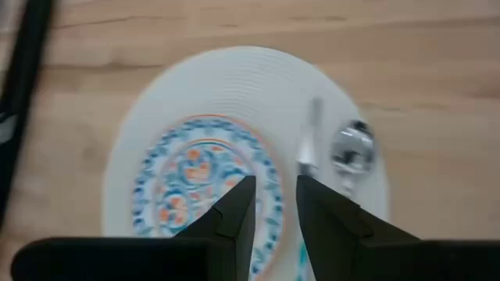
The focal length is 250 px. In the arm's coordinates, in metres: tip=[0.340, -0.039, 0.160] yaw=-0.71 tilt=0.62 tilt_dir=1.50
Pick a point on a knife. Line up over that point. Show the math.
Knife: at (313, 133)
Where the gripper would land: (324, 179)
Error right in the image ~ -0.010 m
Error up in the image ~ 0.048 m
Image right, in the arm's axes = (cos(yaw), sin(yaw)) = (cos(-0.71), sin(-0.71)) = (0.758, -0.652)
Image up, in the arm's axes = (-sin(yaw), cos(yaw)) = (0.652, 0.758)
Move = error right * image right + error up * image up = -0.010 * (0.758, -0.652) + 0.048 * (0.652, 0.758) = (0.024, 0.043) m
Target = tip + move = (0.340, -0.039) + (0.024, 0.043) = (0.364, 0.004) m
Length of the move = sqrt(0.024**2 + 0.043**2) = 0.049 m
Lined up before the move (within 0.02 m)? 0.049 >= 0.02, so no
